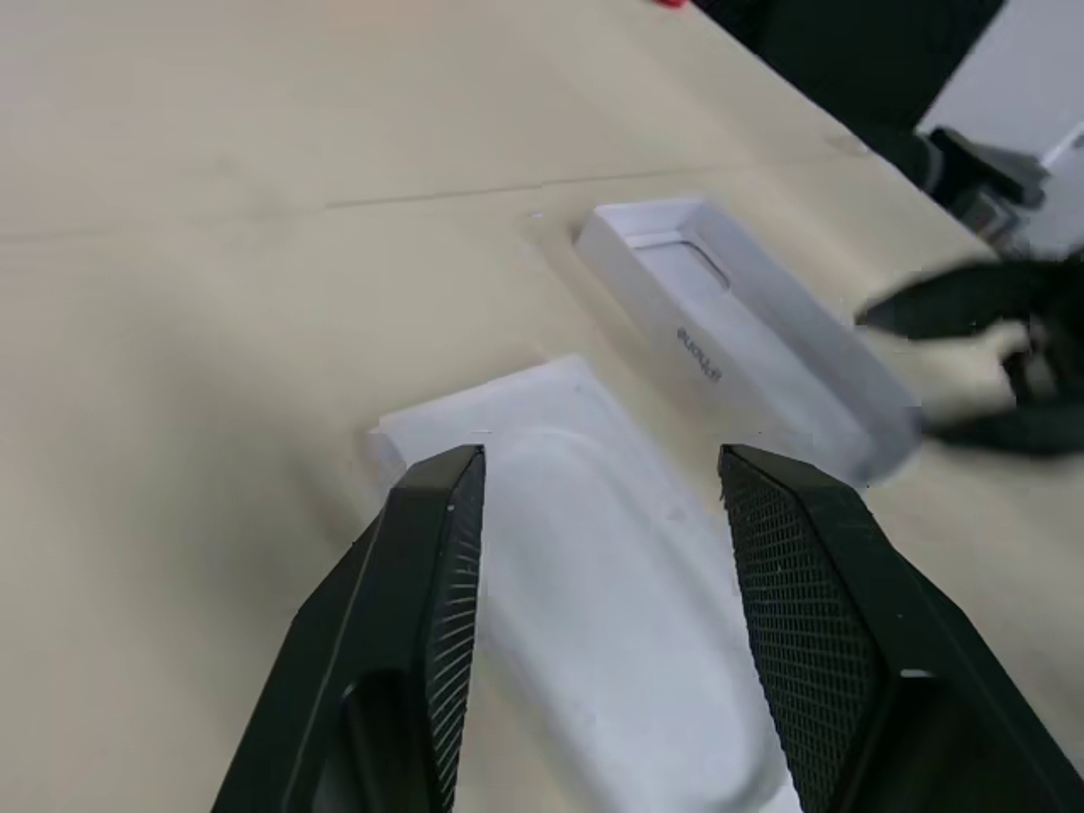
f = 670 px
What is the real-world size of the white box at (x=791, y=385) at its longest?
181 mm

